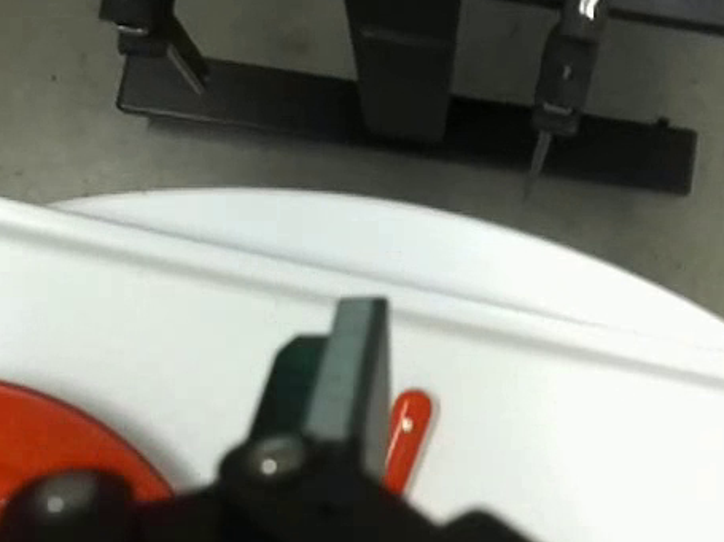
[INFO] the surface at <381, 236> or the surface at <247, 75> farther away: The surface at <247, 75>.
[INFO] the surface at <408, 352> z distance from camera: 551 mm.
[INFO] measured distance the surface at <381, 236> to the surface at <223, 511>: 450 mm.
